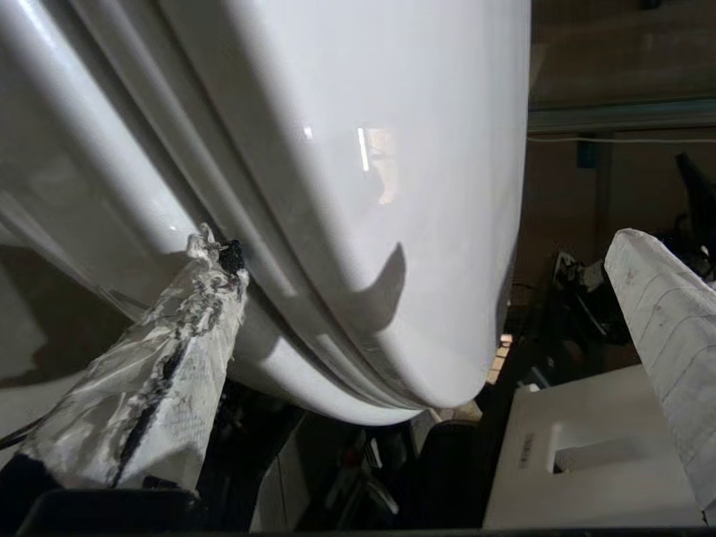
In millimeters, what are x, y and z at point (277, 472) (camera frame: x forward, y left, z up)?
(449, 73, -188)

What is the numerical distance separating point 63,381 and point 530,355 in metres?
0.499

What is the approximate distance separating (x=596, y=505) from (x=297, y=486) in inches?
10.77

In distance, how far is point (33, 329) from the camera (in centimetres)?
49.5

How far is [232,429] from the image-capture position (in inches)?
18.37

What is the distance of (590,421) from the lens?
1.332 ft

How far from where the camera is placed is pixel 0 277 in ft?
1.544

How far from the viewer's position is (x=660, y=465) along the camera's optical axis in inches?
13.02

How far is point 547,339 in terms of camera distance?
21.73 inches

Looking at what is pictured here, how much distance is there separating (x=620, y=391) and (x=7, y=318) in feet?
1.871

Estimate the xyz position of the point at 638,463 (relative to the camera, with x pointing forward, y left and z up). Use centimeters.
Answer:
(34.1, -20.6, -14.4)

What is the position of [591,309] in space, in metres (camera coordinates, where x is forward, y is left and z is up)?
(0.596, -0.295, -0.051)

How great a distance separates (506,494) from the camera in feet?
1.283

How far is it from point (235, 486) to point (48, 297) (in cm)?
27.1

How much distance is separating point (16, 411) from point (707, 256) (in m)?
0.752

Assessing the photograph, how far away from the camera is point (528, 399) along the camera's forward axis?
47.6 centimetres

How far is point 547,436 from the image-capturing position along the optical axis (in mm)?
418
